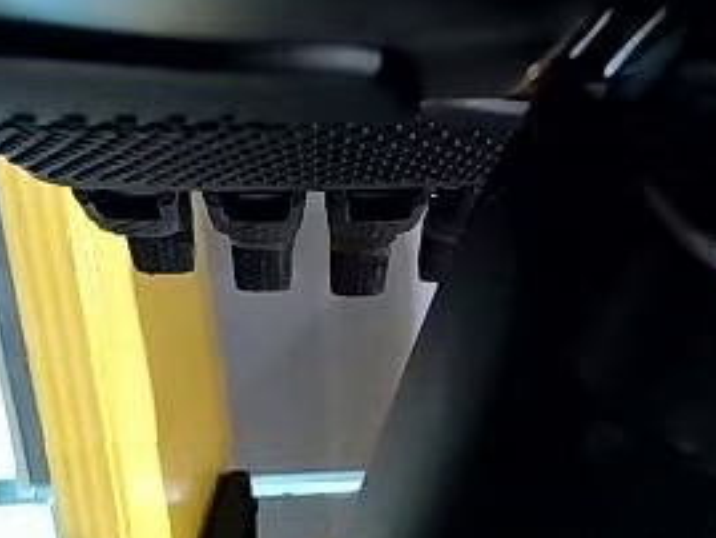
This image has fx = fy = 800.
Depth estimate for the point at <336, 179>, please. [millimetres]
93 millimetres from the camera.

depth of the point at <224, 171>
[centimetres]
Maybe 9.1 centimetres.

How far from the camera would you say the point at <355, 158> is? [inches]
It's roughly 3.3 inches from the lens.

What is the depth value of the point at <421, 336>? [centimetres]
Estimated at 7.5 centimetres.

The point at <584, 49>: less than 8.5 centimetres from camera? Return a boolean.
true

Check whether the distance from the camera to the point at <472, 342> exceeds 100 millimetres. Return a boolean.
false

